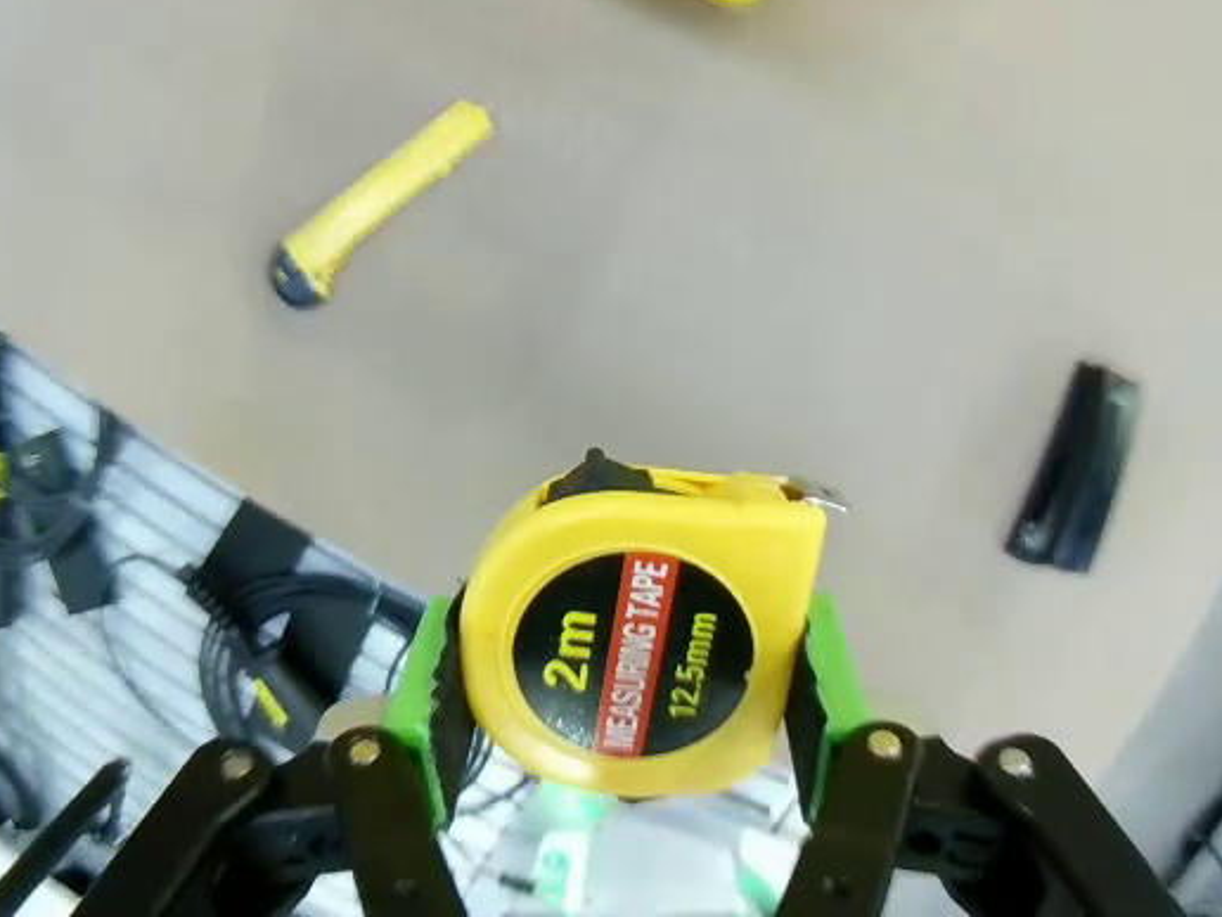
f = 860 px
Prompt: Does the round yellow tape measure seen at x=640, y=631 surpass 0.03 m in width? Answer in JSON.
Response: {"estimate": true}

